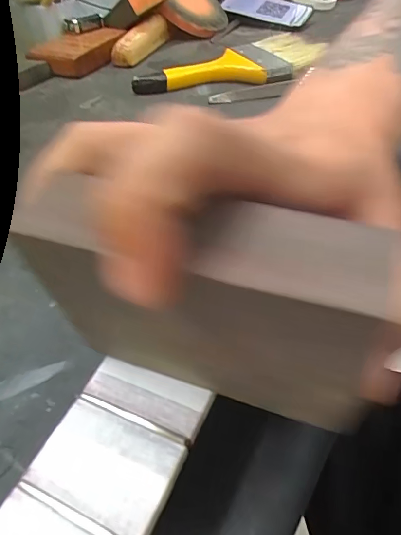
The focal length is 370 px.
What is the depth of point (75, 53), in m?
0.48
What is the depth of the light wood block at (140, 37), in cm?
51.6
